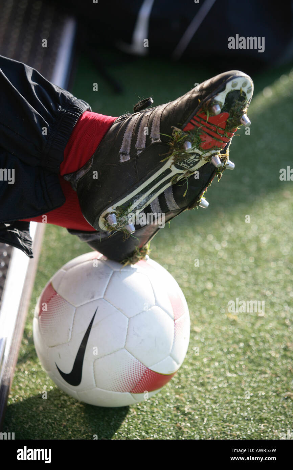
Q1. In this photo, does the soccer ball near column 111, row 329 lie less than 2 meters from the point the shot was taken from? Return a boolean.
A1. true

Q2. Could you tell me how far apart the black football boot near column 160, row 149 and the soccer ball near column 111, row 329 really are (m)? Digits only.
A2. 0.279

Q3. closer one? the black football boot near column 160, row 149 / the spot at pixel column 249, row 375
A3. black football boot near column 160, row 149

Q4. Of the spot at pixel column 280, row 287 and the spot at pixel column 125, row 311, which one is farther from the camera?
A4. spot at pixel column 280, row 287

